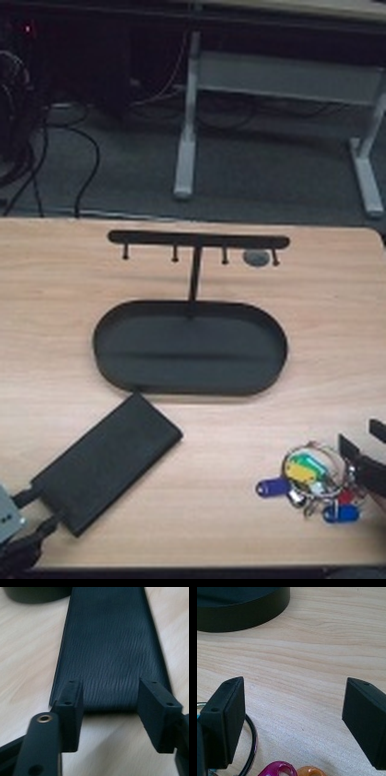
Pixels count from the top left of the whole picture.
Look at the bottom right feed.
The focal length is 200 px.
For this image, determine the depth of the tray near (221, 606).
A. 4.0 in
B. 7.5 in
B. 7.5 in
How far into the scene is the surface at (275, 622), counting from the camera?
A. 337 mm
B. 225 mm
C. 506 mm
B. 225 mm
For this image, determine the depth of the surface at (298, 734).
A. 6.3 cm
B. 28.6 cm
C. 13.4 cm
C. 13.4 cm
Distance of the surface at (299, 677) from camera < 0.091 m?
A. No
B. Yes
A. No
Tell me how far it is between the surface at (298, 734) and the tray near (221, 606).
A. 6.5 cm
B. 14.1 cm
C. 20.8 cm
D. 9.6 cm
B. 14.1 cm
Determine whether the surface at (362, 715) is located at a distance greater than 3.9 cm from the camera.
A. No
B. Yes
B. Yes
